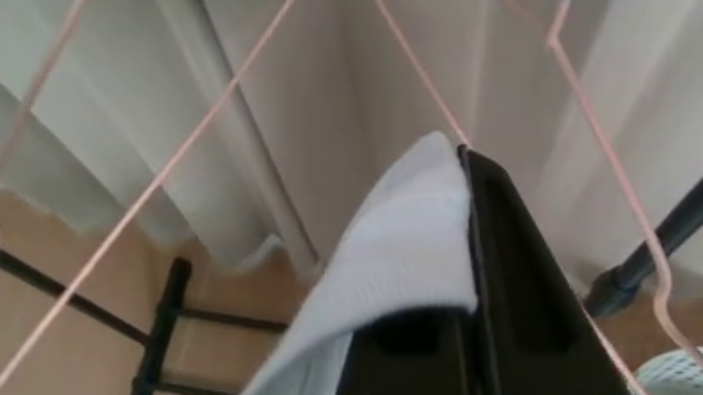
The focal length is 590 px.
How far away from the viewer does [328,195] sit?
1.041 meters

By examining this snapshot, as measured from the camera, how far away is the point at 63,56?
0.774 metres

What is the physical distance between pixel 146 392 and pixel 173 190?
0.512m

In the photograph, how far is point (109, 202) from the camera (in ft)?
4.534

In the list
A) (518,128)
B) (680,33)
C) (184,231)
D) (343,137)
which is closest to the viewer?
(680,33)

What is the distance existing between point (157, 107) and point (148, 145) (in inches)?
3.31

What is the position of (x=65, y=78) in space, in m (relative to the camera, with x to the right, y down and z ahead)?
(-0.385, -0.162, 0.832)

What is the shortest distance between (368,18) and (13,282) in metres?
1.228

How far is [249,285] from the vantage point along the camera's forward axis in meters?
1.414

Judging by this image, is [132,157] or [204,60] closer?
[204,60]

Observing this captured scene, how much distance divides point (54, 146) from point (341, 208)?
0.568 m

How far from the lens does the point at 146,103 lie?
0.869 metres

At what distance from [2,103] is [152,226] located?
42.0 centimetres

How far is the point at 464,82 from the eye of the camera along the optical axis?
73.3cm

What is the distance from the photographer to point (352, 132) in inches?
35.60

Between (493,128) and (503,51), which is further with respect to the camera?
(493,128)

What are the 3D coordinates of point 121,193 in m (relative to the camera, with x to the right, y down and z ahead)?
(-0.449, -0.007, 1.203)

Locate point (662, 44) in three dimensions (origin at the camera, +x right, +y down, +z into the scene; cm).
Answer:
(34.5, -17.0, 61.9)

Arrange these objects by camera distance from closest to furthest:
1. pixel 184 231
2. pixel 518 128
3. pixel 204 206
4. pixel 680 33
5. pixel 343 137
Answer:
pixel 680 33 < pixel 518 128 < pixel 343 137 < pixel 204 206 < pixel 184 231

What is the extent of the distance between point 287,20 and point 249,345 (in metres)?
0.887

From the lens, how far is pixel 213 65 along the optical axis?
0.700m

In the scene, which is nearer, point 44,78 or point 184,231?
point 44,78

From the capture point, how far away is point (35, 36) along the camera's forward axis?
0.755 metres
